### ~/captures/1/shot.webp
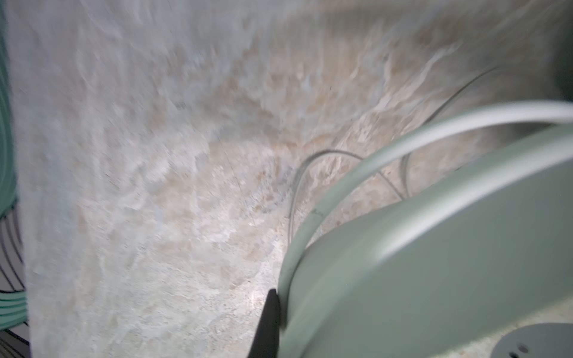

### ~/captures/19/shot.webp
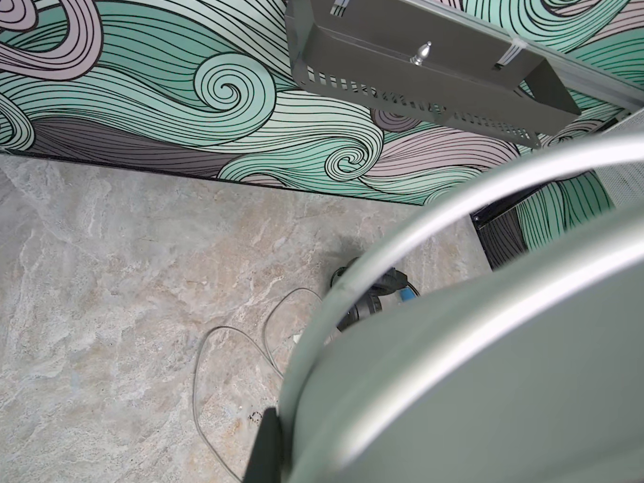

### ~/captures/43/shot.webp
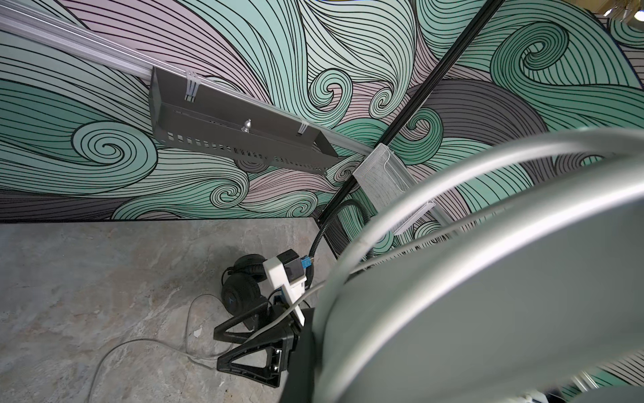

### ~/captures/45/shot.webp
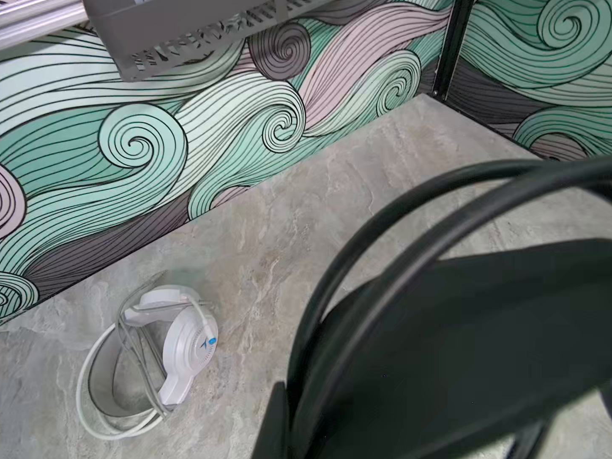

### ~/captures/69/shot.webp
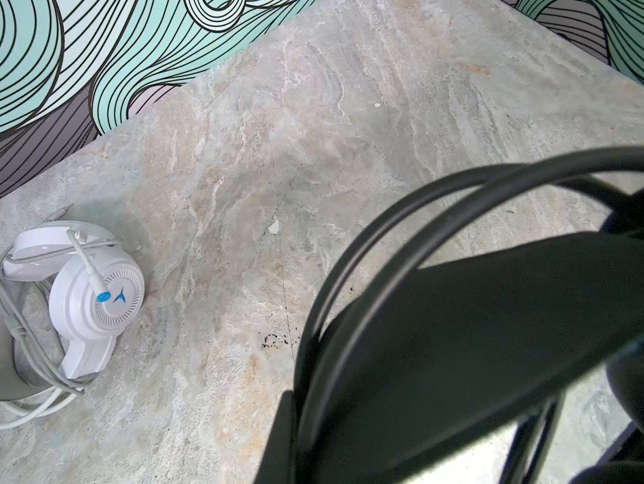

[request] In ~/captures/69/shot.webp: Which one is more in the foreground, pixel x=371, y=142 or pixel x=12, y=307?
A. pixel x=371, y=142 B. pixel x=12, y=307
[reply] B. pixel x=12, y=307
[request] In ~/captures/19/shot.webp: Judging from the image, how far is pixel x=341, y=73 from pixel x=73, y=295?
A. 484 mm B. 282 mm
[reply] A. 484 mm
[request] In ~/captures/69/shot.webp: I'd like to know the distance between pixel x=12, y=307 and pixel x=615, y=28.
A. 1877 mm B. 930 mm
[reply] B. 930 mm
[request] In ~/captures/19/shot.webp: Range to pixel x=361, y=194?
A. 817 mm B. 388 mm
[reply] A. 817 mm
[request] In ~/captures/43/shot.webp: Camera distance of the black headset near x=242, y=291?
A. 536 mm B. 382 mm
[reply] A. 536 mm
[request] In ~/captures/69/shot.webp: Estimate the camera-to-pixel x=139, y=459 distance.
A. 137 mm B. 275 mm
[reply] B. 275 mm
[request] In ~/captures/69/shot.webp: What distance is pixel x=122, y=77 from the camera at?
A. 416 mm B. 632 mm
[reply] A. 416 mm
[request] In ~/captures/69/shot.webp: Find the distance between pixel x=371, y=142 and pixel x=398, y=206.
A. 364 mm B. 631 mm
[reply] A. 364 mm
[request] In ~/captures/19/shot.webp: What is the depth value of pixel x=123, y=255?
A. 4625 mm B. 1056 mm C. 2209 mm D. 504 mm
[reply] D. 504 mm
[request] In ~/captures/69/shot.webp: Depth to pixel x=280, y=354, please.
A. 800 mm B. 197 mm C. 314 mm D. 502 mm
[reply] C. 314 mm
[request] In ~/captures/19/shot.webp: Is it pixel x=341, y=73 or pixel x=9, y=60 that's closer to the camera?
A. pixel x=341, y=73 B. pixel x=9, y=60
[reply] A. pixel x=341, y=73
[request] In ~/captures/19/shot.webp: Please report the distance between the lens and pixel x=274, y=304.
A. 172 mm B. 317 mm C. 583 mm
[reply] C. 583 mm
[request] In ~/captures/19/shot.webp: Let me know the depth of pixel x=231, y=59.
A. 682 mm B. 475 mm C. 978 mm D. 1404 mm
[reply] B. 475 mm
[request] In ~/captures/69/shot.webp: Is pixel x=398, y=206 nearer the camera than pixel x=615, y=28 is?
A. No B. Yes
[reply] B. Yes
